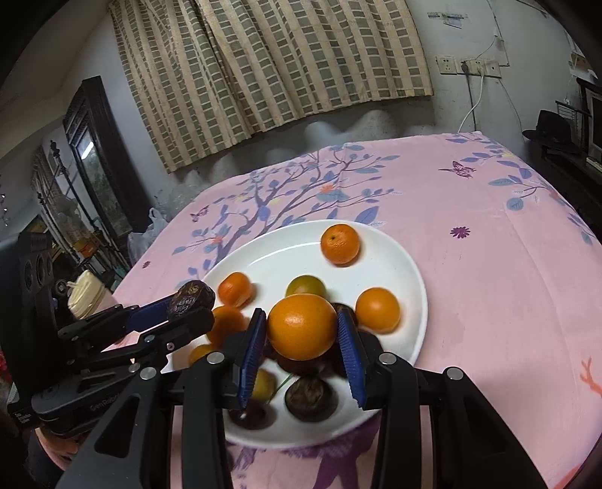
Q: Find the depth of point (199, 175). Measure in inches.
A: Approx. 47.9in
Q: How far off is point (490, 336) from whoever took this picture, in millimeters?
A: Approx. 135mm
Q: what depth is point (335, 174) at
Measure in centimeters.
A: Approx. 45.7cm
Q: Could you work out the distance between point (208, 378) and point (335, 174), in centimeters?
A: Approx. 45.5cm
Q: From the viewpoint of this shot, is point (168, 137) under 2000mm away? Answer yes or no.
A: Yes
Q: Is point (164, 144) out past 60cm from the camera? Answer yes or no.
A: Yes
